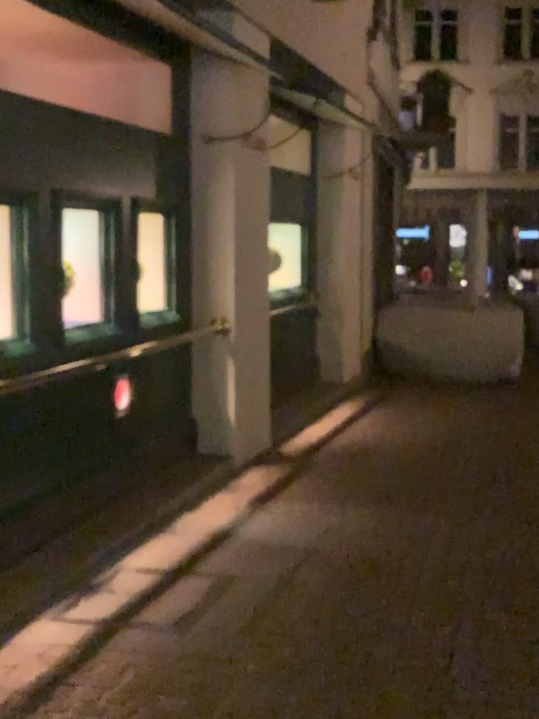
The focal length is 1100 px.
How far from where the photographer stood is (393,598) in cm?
484

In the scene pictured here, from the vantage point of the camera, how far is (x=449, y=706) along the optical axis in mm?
3793

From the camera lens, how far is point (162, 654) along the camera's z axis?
4.16m

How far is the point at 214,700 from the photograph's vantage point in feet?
12.5
